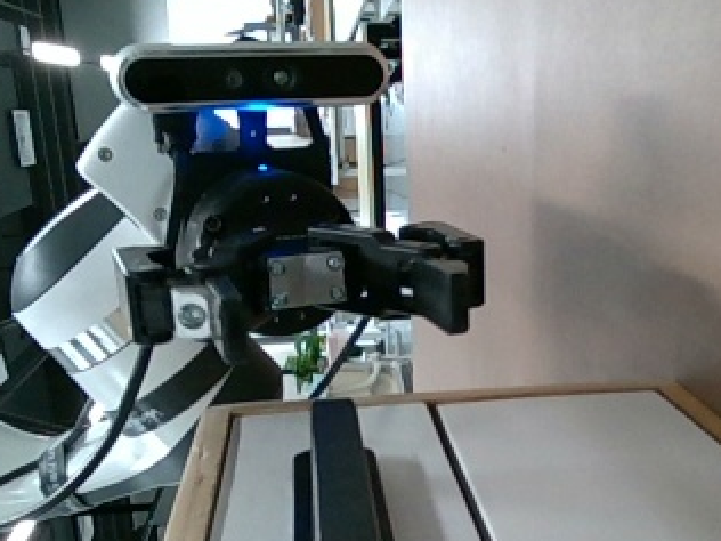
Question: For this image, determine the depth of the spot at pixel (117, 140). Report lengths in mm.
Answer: The spot at pixel (117, 140) sits about 416 mm away.

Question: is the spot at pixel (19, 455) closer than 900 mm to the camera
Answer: yep

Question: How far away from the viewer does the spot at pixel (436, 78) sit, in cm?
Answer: Around 107.3 cm.

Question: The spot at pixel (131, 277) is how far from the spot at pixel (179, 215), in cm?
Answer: ~3.6 cm

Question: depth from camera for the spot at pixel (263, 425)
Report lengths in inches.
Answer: Estimated at 13.0 in.

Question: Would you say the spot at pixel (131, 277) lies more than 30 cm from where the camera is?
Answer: yep

